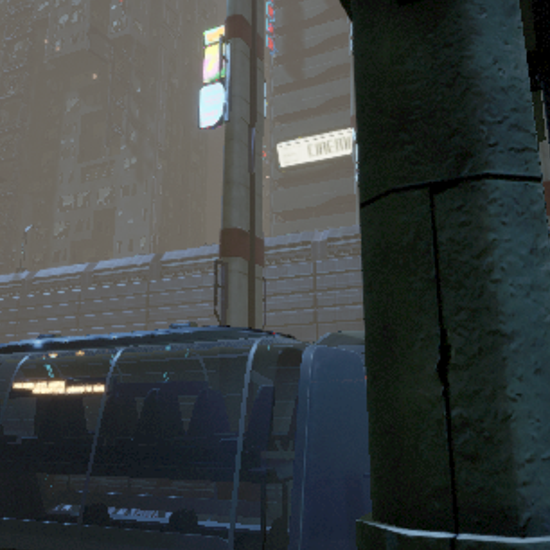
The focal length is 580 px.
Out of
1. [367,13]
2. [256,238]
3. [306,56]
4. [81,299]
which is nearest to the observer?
[367,13]

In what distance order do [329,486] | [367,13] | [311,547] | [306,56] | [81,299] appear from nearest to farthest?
[367,13] < [311,547] < [329,486] < [81,299] < [306,56]

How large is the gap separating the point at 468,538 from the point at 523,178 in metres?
1.15

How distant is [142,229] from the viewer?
59.1 metres

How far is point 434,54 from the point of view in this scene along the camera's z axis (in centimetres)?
205

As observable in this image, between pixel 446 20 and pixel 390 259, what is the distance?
92 cm

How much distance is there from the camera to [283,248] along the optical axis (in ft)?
116

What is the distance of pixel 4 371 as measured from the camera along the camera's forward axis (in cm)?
4382

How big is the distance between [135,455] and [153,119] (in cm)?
5799

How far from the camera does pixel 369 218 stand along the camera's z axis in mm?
2140

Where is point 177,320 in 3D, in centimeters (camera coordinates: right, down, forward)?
(-613, 282, 3741)

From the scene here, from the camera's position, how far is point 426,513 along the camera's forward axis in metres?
1.78

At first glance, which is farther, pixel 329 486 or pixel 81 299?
pixel 81 299

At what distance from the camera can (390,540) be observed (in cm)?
181

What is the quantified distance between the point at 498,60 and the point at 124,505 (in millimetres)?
10036

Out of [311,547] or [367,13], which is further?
[311,547]

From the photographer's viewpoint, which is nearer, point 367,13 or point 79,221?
point 367,13

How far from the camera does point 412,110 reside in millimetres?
2050

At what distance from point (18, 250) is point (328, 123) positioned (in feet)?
124

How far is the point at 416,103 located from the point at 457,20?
0.34m

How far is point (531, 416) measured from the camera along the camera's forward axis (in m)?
1.73

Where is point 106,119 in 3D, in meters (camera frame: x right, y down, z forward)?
(-17.38, -16.45, 60.88)

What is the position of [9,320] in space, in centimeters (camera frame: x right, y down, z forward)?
(-1956, 327, 4439)
